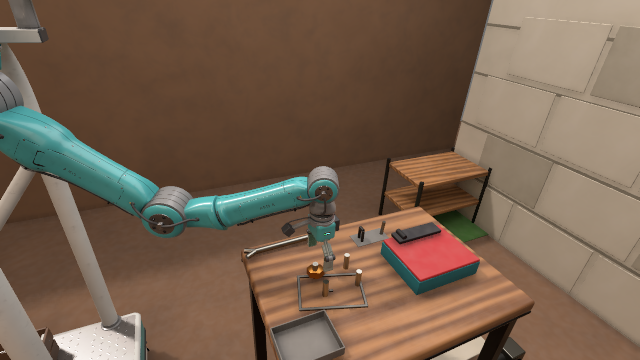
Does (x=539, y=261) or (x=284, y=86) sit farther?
(x=284, y=86)

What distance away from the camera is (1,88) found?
2.288ft

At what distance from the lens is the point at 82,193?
2.41 m

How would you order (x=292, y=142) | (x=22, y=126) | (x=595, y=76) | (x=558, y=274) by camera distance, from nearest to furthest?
1. (x=22, y=126)
2. (x=595, y=76)
3. (x=558, y=274)
4. (x=292, y=142)

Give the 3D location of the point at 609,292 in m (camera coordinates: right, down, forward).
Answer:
(1.525, 0.592, 1.761)

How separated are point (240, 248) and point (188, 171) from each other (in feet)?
2.87

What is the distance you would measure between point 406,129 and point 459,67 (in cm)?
78.5

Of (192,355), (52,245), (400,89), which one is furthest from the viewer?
(400,89)

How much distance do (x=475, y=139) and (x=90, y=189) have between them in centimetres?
232.6

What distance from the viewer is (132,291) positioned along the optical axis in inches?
72.75

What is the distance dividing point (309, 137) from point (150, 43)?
1385mm

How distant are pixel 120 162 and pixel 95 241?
1.900 ft

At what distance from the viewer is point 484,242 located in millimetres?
2354

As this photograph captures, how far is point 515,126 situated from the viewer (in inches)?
82.25

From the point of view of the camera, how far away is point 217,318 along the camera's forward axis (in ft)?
5.65

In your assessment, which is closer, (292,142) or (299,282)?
(299,282)

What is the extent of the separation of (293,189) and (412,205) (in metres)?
1.71

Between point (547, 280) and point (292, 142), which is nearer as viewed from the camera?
point (547, 280)

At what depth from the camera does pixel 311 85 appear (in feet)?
9.02

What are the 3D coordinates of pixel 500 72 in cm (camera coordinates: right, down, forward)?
(114.8, -68.4, 212.7)

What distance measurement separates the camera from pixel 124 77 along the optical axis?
7.175ft

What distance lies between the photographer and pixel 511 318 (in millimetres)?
892

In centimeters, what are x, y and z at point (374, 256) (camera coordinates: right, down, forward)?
(16.9, 23.7, 103.8)
